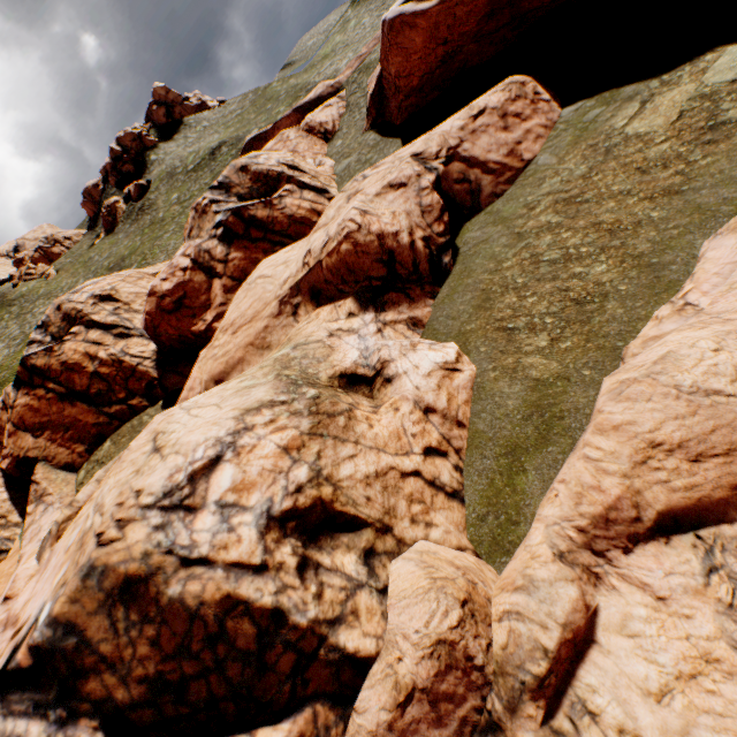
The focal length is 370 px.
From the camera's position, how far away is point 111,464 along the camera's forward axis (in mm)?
18297

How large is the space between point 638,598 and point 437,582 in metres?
3.39

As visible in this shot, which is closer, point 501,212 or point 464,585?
point 464,585

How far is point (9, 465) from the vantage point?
965 inches

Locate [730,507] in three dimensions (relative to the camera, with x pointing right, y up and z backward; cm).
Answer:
(600, -230, -611)

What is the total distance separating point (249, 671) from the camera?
21.3 ft

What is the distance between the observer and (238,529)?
7.28m

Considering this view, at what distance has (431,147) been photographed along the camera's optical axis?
671 inches

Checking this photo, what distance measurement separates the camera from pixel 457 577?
7.32m

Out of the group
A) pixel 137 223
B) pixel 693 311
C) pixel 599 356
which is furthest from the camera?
pixel 137 223

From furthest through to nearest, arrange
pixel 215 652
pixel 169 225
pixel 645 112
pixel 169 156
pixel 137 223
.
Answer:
1. pixel 169 156
2. pixel 137 223
3. pixel 169 225
4. pixel 645 112
5. pixel 215 652

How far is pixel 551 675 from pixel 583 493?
3051 mm

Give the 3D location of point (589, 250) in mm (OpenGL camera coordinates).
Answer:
(7317, 3916, -12227)

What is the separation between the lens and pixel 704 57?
13930mm

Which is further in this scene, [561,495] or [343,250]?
[343,250]

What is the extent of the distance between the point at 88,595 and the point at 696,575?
10443 mm

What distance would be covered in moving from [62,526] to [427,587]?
1797 cm

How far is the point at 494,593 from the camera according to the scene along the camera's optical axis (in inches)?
292

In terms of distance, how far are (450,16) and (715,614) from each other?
2851 centimetres

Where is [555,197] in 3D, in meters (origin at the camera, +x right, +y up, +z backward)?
(7.36, 6.73, -14.50)

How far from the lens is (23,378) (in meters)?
25.3

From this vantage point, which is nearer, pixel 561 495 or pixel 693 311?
pixel 561 495

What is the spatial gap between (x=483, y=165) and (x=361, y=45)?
38.9 metres
